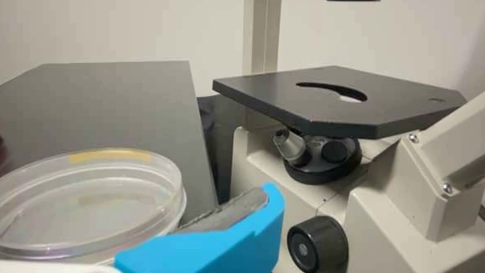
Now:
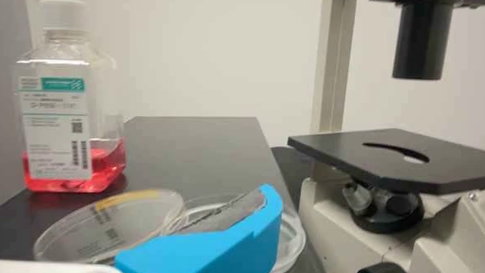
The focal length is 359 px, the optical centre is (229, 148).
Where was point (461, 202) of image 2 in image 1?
[400, 144]
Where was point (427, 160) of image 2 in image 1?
[364, 99]
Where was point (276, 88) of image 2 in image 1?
[214, 29]
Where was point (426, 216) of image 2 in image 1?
[363, 161]
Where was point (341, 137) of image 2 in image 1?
[276, 78]
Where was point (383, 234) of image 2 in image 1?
[317, 185]
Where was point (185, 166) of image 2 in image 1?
[83, 121]
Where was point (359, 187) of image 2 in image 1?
[291, 135]
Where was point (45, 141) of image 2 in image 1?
out of view
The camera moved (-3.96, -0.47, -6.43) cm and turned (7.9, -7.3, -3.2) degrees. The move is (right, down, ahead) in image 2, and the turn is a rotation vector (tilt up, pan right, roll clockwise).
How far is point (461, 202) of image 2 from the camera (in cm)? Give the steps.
Match in image 1: (400, 144)
Lens distortion: small
With the camera's turn undone = (400, 144) rotated by (-7.9, 7.3, 3.2) degrees = (461, 207)
Shift in y = 207 - 202 = 5 px, too small to triangulate
Estimated depth ≈ 31.1 cm
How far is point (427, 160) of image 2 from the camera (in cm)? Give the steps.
Match in image 1: (364, 99)
Lens distortion: small
With the camera's turn undone = (364, 99) rotated by (-7.9, 7.3, 3.2) degrees = (419, 157)
Shift in x = 419 - 427 = -8 px, too small to triangulate
Estimated depth ≈ 37.6 cm
